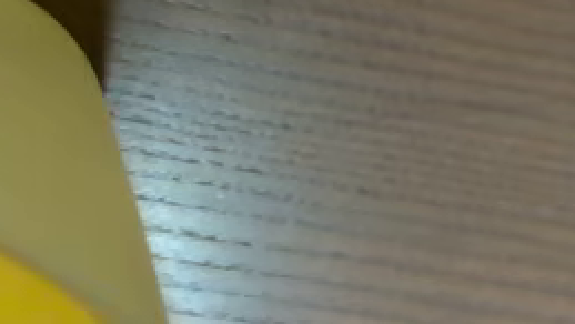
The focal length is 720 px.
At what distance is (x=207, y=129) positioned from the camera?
0.144 m

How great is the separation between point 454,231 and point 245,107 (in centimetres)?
5.9

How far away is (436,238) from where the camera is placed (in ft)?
0.562

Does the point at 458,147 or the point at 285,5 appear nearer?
the point at 285,5

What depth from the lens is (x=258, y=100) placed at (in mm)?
144

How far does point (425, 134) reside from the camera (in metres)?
0.157

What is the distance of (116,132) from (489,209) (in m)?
0.085

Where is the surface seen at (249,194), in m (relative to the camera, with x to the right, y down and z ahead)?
(-0.008, 0.007, 0.154)

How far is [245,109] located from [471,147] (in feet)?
0.164

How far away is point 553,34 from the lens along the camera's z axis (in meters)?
0.152

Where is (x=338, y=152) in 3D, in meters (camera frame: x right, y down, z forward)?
(0.010, -0.002, 0.154)

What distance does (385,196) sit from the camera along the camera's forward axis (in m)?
0.163

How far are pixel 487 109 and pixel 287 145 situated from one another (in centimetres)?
4.2

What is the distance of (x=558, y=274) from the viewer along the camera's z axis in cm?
18.5

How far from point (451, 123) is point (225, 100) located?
0.048 m

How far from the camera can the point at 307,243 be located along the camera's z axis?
164mm

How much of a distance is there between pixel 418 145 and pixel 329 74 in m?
0.027

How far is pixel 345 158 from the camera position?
155 millimetres

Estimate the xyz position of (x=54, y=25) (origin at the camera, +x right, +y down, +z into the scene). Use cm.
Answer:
(-4.2, -2.5, 12.5)
